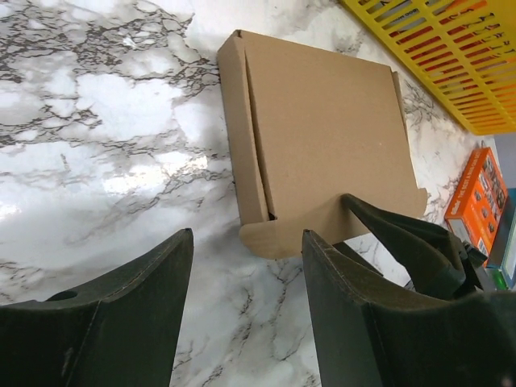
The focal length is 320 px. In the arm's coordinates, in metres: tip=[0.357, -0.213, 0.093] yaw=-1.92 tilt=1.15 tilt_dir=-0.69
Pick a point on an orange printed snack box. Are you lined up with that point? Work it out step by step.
Orange printed snack box: at (476, 197)
Going straight down, the gripper lands at: (181, 240)
Error right in the picture ≈ 0.432 m
Error up in the picture ≈ 0.066 m
Picture right, in the arm's axes = (cos(yaw), sin(yaw)) = (cos(-1.92), sin(-1.92)) = (-0.342, -0.940)
Picture up, in the arm's axes = (-sin(yaw), cos(yaw)) = (0.940, -0.342)
Move = error right × picture right + error up × picture up = 0.432 × (-0.342, -0.940) + 0.066 × (0.940, -0.342) = (-0.086, -0.429) m
Target = tip + move = (0.357, -0.213) + (-0.086, -0.429) = (0.271, -0.642) m
Distance to move = √((-0.086)² + (-0.429)²) = 0.438 m
Lined up (within 0.02 m)? 0.438 ≥ 0.02, so no
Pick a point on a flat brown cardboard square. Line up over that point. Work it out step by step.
Flat brown cardboard square: at (322, 128)
Going straight down, the gripper lands at: (181, 240)
Error right in the picture ≈ 0.098 m
Error up in the picture ≈ 0.089 m
Picture right, in the arm's axes = (cos(yaw), sin(yaw)) = (cos(-1.92), sin(-1.92)) = (-0.342, -0.940)
Picture up, in the arm's axes = (-sin(yaw), cos(yaw)) = (0.940, -0.342)
Move = error right × picture right + error up × picture up = 0.098 × (-0.342, -0.940) + 0.089 × (0.940, -0.342) = (0.050, -0.123) m
Target = tip + move = (0.357, -0.213) + (0.050, -0.123) = (0.407, -0.336) m
Distance to move = √(0.050² + (-0.123)²) = 0.133 m
Already lined up (within 0.02 m)? 0.133 ≥ 0.02, so no
